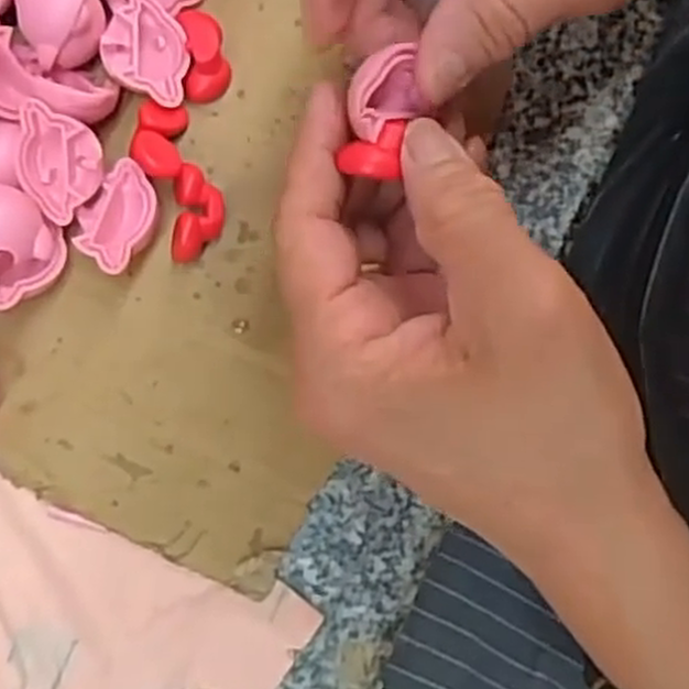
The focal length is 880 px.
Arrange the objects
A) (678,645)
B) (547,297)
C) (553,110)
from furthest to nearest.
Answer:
(553,110)
(678,645)
(547,297)

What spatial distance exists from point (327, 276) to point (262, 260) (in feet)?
0.263

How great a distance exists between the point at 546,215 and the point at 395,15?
91mm

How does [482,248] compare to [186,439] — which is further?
[186,439]

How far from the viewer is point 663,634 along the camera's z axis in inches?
8.59

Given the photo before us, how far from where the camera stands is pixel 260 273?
28.5 centimetres

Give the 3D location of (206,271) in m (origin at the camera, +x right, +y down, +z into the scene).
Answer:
(-0.045, -0.024, 0.281)

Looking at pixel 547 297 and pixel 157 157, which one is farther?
pixel 157 157

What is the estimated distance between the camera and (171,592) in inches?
10.87

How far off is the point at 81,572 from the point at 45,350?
7.0 centimetres

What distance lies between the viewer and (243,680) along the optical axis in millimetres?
275

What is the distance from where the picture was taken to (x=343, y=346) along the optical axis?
20.1 cm

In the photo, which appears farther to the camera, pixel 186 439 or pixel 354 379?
pixel 186 439

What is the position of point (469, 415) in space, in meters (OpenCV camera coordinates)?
(0.028, 0.015, 0.199)

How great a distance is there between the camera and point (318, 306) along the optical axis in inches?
8.12

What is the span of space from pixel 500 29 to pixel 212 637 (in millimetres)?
195

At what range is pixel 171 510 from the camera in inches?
10.85

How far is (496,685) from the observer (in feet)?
1.247

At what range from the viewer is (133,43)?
27.4 centimetres

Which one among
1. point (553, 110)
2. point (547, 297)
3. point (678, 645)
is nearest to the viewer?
point (547, 297)

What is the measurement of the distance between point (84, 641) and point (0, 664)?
0.027 meters

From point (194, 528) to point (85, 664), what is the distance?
5.2 cm

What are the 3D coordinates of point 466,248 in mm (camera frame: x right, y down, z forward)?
(27, -22, 198)
